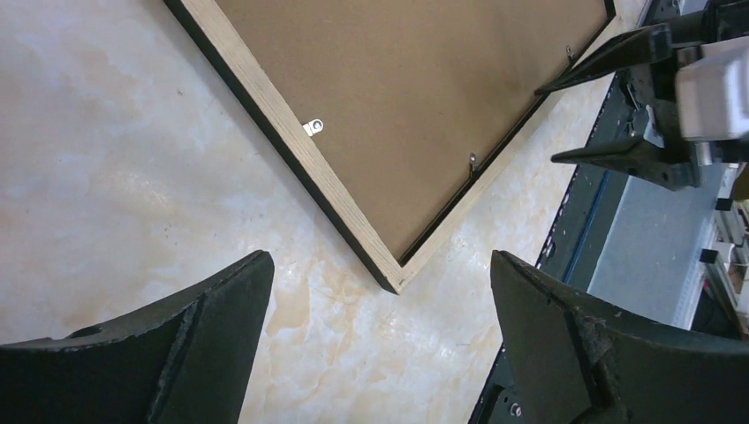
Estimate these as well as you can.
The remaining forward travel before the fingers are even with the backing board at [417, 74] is 18.3 centimetres.
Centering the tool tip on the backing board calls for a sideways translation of 2.7 centimetres right.
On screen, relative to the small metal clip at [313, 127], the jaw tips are lower.
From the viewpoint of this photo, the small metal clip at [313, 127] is 23.8 centimetres away.
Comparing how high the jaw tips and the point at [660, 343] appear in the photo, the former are higher.
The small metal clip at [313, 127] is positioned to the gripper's left.
